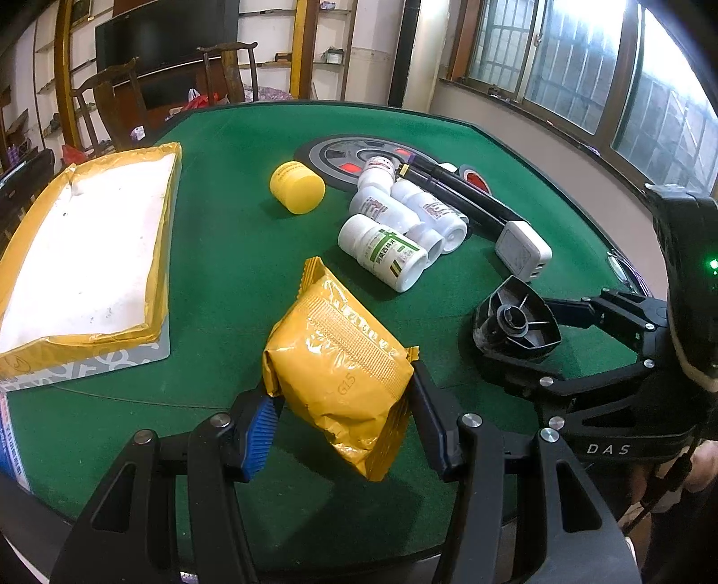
Operator: Looking at this photo, what's the depth of the crinkly yellow packet at pixel column 336, row 359?
[A] 6.4 cm
[B] 9.5 cm
[C] 14.2 cm
Robot: B
Operator: distance from the crinkly yellow packet at pixel column 336, row 359 to the point at column 533, row 294?
[A] 33.1 cm
[B] 16.1 cm
Robot: B
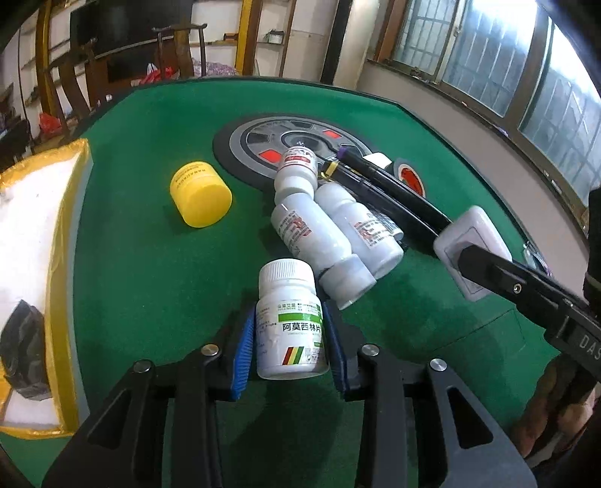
Operator: Looking at this photo, what's the depth of the yellow jar at pixel column 201, row 193?
[A] 14.9 cm
[B] 32.3 cm
[C] 6.9 cm
Robot: A
Operator: distance from the yellow jar at pixel column 201, row 193 to the white pill bottle at pixel column 289, row 327?
[A] 22.0 cm
[B] 45.2 cm
[C] 10.7 cm
Robot: C
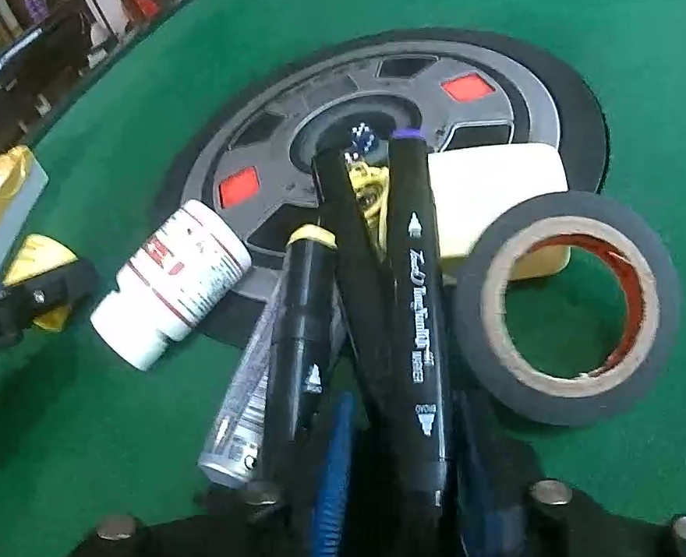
Operator: Looking at this photo, what's the depth of the silver tube at pixel column 239, row 417?
[A] 4.8 cm
[B] 7.9 cm
[C] 21.0 cm
[D] 12.8 cm
Robot: D
Operator: distance from the point at column 195, row 287 to the cream block at pixel column 496, row 184?
[A] 10.9 cm
[B] 21.1 cm
Robot: A
